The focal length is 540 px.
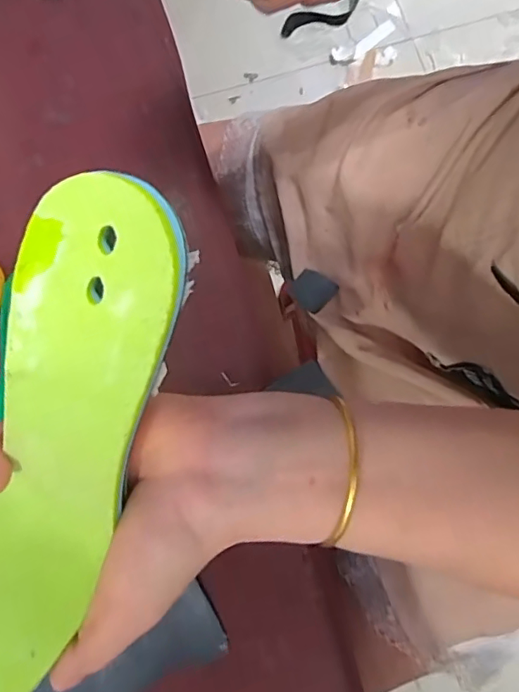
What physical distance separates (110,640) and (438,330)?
0.894 feet

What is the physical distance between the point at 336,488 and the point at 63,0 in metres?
0.367

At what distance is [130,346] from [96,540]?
9.3 centimetres

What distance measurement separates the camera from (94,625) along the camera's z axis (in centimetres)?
21.4

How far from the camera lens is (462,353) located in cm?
36.9

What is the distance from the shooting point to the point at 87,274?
16.3 cm

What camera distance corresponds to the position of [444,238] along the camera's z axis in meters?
0.372

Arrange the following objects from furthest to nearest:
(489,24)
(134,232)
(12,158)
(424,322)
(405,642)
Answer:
(489,24) → (405,642) → (424,322) → (12,158) → (134,232)

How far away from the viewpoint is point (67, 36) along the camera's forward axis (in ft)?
1.153

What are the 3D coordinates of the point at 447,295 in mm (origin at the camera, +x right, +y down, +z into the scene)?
(124, -35, 367)

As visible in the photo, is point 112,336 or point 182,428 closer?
point 112,336

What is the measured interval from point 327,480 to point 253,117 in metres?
0.358

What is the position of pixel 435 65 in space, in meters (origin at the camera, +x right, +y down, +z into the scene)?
(0.365, -0.588, 1.113)

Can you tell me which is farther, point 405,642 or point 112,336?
point 405,642

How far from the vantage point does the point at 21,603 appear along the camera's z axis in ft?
0.732

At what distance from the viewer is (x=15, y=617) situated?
0.223m

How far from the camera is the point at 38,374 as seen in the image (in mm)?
177

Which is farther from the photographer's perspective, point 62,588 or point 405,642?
point 405,642

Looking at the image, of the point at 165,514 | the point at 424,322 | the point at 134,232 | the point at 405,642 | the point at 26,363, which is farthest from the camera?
the point at 405,642

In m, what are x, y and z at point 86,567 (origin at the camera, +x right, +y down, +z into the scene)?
(-0.069, 0.087, 0.218)

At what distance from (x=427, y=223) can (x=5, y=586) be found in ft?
1.091

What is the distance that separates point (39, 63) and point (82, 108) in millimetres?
48

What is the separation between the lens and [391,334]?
437mm
